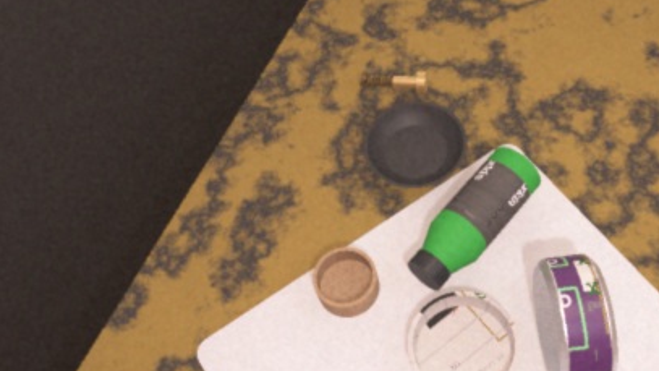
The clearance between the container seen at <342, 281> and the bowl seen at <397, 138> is 6.2 cm.
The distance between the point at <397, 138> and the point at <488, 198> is 11.3 cm.
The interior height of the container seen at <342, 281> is 1.7 cm.
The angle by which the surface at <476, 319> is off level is 1°.
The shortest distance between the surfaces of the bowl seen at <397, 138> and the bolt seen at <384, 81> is 1.8 cm.
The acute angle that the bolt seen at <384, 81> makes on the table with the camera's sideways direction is 9°.
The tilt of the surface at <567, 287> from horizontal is 11°.
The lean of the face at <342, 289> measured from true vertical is 90°.
